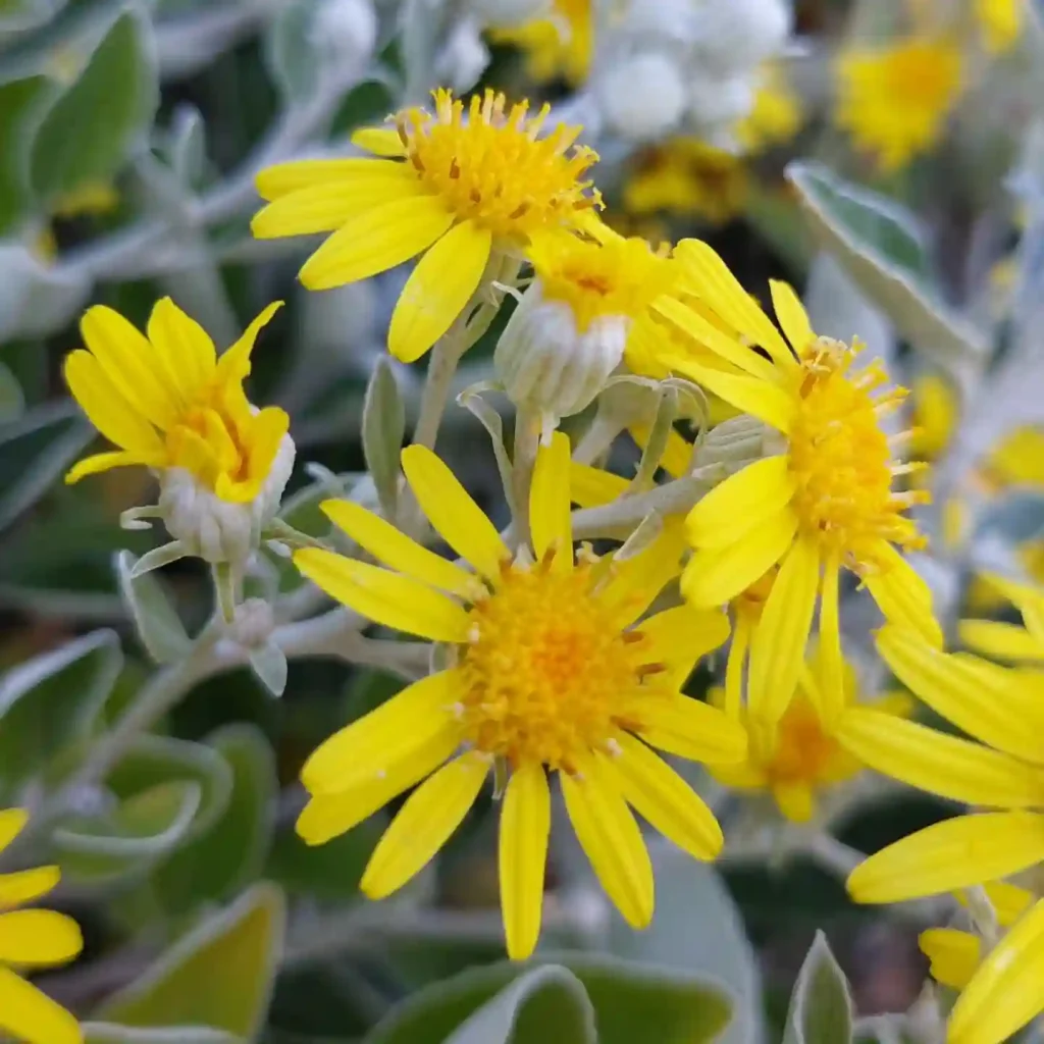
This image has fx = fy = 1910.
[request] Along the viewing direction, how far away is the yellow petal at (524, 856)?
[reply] About 103 millimeters.
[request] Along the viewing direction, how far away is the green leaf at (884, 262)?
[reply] About 140 millimeters.
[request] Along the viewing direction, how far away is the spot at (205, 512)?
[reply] About 97 millimeters.
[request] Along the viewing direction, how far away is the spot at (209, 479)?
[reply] About 97 millimeters.
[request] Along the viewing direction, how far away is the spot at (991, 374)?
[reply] About 162 millimeters.
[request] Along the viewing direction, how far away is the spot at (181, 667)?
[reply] About 109 millimeters.
